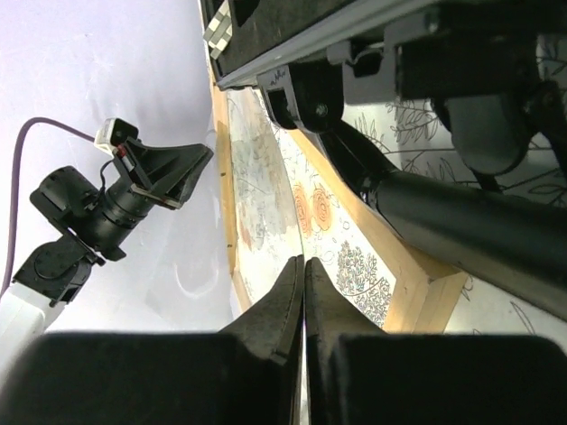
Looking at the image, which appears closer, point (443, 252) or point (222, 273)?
point (443, 252)

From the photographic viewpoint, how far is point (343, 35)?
0.068 m

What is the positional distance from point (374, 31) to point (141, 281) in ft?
2.333

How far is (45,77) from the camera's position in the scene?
577 mm

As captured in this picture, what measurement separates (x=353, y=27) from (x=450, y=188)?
0.049 m

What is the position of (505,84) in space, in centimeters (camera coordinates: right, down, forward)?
(3.5, -2.0, 5.9)

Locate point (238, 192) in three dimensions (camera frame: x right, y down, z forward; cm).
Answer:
(-5.8, -2.6, 51.8)

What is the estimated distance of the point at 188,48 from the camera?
0.619 meters

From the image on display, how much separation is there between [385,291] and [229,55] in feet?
0.408

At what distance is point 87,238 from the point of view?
48.7cm

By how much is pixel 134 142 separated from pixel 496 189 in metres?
0.489

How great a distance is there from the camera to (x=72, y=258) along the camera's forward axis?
1.552ft

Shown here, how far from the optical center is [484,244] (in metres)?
0.082

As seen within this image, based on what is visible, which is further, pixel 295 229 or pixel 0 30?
pixel 0 30

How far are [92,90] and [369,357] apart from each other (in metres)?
0.667

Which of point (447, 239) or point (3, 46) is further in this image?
point (3, 46)

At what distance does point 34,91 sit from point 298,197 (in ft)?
1.644

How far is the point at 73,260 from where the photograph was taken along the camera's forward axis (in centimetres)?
47.3

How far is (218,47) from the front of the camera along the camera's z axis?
164mm

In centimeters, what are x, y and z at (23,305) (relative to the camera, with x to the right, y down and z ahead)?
(-29.6, 10.6, 45.8)

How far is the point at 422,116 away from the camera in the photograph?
0.426 ft

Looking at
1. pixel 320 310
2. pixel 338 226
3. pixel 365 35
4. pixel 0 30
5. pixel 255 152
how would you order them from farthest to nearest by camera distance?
pixel 0 30, pixel 255 152, pixel 338 226, pixel 320 310, pixel 365 35

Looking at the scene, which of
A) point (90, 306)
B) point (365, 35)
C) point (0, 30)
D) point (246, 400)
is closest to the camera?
point (246, 400)
